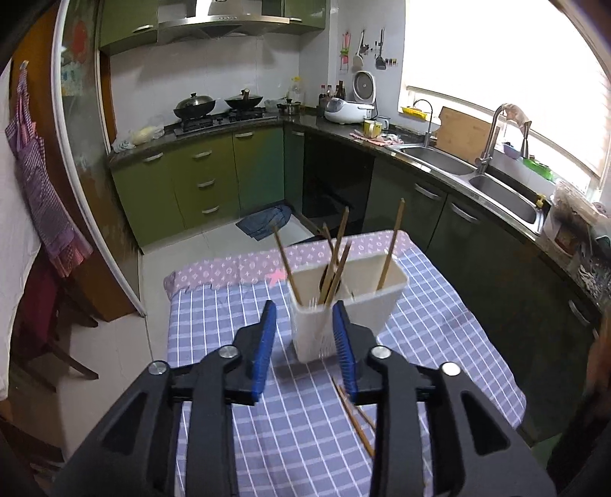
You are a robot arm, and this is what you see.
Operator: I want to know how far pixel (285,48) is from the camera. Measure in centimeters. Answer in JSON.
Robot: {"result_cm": 160.4}
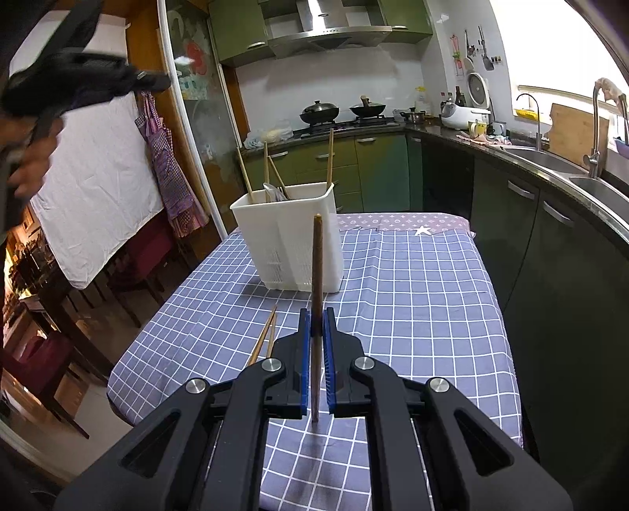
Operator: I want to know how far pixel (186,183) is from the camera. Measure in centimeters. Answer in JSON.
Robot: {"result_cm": 120.5}
